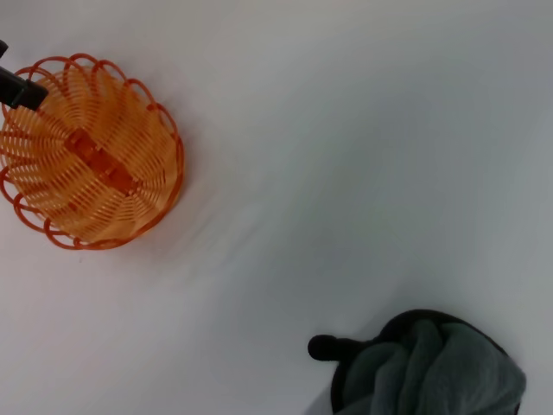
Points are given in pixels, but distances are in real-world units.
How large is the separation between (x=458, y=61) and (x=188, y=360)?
174mm

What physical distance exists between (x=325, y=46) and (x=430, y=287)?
4.53 inches

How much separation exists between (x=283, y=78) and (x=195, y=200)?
0.222ft

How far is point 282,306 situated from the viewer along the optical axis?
0.762 ft

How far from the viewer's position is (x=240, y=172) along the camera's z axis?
0.239m

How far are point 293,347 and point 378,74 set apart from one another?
12.5 cm

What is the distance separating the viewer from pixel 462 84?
232 mm

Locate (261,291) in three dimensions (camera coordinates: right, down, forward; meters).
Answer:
(0.000, 0.039, 0.234)

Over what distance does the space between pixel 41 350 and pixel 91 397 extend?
0.031 m

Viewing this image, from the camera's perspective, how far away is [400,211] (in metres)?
0.230

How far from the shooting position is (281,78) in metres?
0.242

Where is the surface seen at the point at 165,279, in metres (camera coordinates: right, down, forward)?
(-0.043, 0.034, 0.239)

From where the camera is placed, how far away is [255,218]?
0.776 ft

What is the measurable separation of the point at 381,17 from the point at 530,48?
64 millimetres

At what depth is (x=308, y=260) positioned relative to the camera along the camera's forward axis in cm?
23.2

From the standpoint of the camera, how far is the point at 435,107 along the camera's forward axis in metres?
0.232

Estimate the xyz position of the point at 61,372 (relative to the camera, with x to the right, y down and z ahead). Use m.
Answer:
(-0.089, 0.075, 0.240)

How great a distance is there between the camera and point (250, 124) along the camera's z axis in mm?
241
